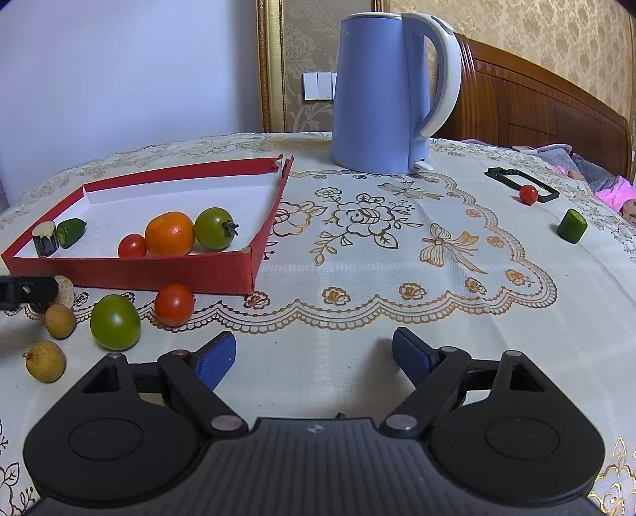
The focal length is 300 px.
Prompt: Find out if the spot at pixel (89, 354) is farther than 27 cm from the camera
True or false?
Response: false

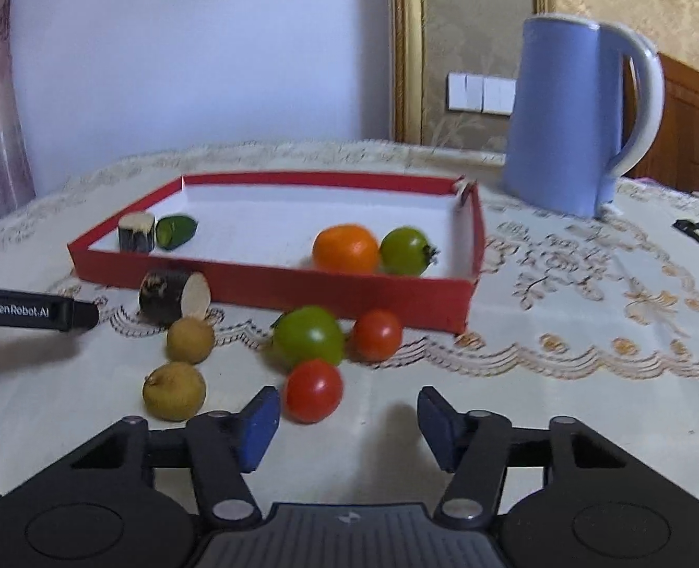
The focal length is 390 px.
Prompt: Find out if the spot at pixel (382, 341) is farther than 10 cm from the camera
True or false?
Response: true

